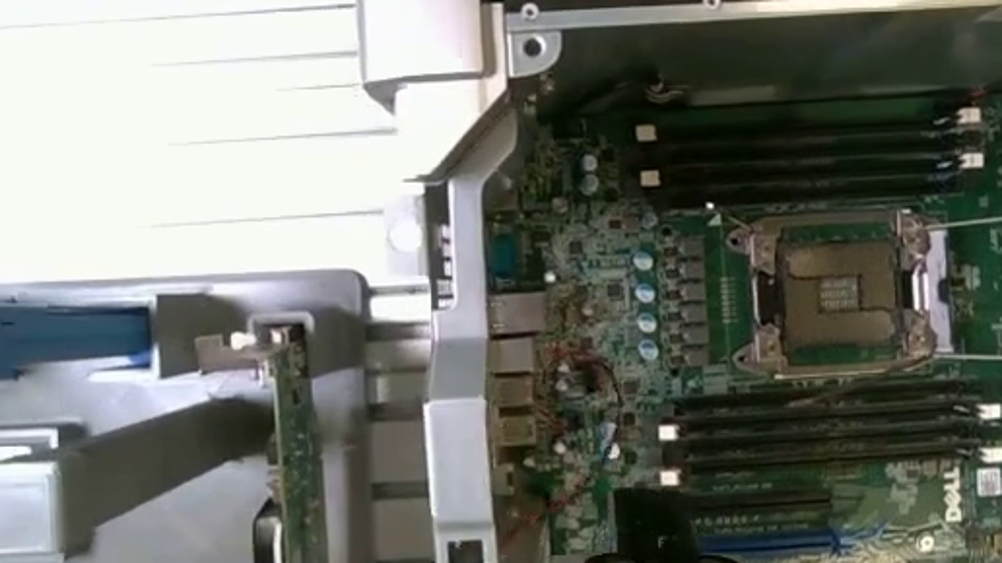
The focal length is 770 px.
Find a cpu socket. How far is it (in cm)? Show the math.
Location: (830, 272)
Edge pixels: (826, 212), (835, 375)
Apparent size = √((835 - 826)² + (375 - 212)²) = 163 px
Real size ≈ 7.7 cm
Distance = focal length × real size / apparent size = 770 × 7.7 / 163 = 36.4 cm
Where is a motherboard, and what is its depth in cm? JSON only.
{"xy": [812, 319], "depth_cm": 35.8}
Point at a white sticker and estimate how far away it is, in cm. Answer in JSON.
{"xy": [989, 486], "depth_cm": 36.4}
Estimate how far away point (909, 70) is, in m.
0.32
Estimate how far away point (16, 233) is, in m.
0.38
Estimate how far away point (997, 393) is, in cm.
36.3
